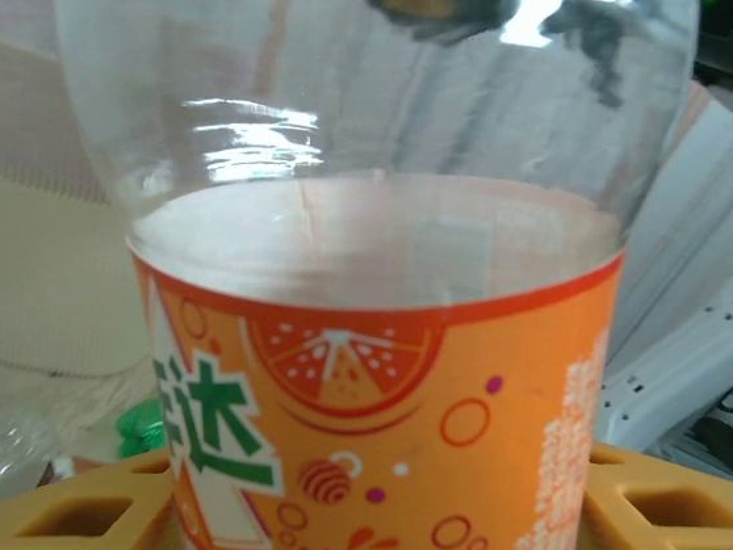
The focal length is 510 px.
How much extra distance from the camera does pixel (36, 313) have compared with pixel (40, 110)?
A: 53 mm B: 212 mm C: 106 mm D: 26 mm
C: 106 mm
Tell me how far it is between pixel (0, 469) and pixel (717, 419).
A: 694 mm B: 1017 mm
B: 1017 mm
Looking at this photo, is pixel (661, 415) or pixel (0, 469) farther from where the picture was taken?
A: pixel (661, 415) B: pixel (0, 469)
A: pixel (661, 415)
